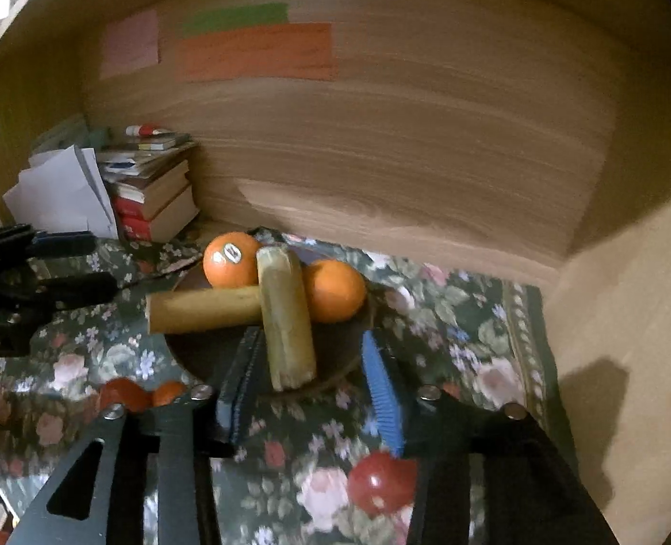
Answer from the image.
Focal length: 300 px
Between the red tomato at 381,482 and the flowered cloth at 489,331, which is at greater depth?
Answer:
the flowered cloth
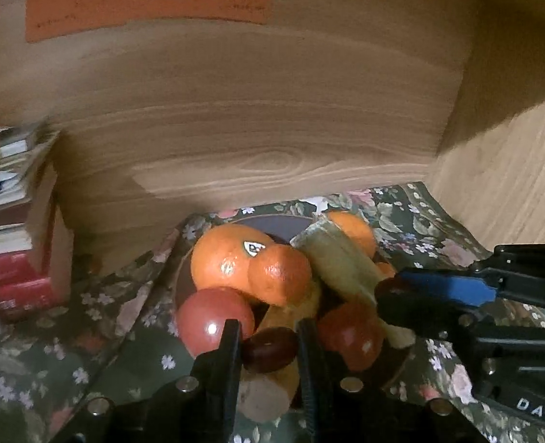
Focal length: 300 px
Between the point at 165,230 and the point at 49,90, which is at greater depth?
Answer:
the point at 165,230
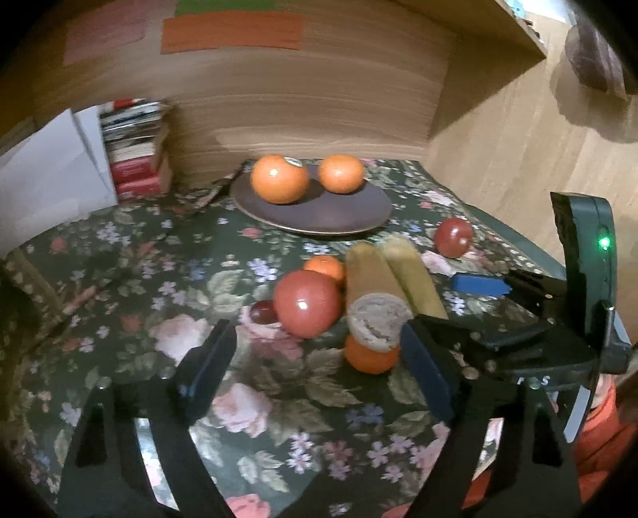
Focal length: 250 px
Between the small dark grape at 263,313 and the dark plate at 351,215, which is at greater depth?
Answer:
the dark plate
